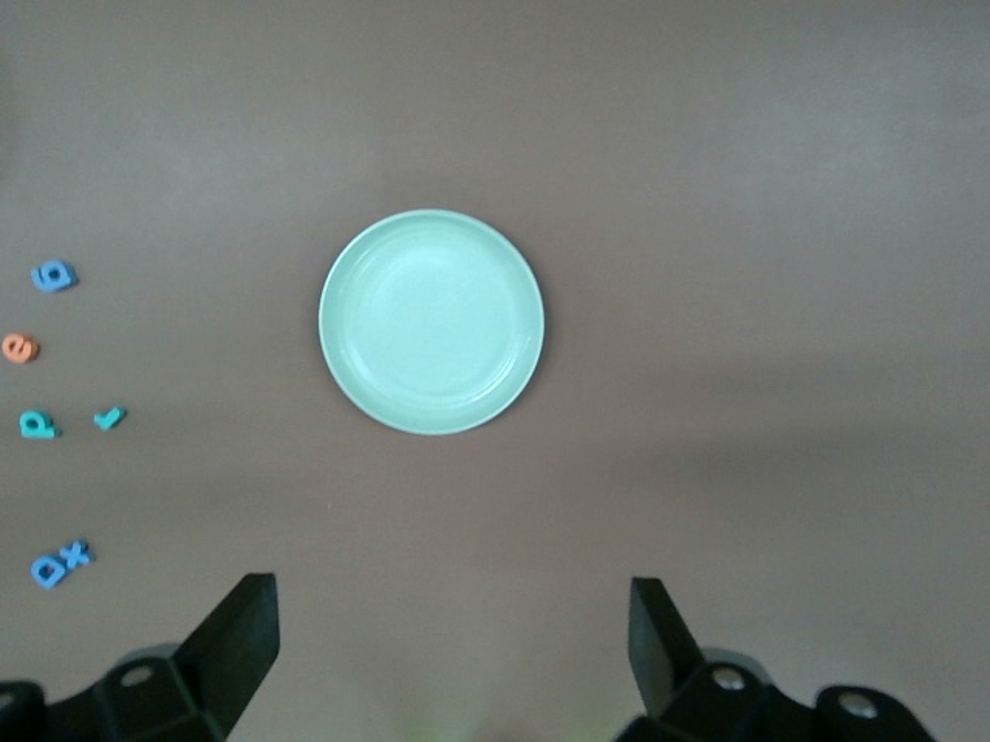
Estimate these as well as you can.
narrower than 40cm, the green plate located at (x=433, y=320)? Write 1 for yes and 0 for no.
1

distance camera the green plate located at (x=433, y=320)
~54.6cm

